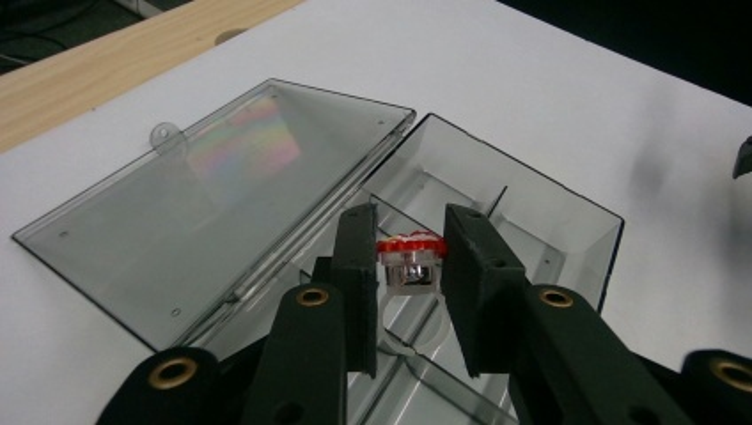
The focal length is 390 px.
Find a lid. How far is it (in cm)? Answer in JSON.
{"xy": [158, 243], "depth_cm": 19.8}
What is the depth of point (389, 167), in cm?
21.6
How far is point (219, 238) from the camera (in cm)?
20.5
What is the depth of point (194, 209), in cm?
21.3
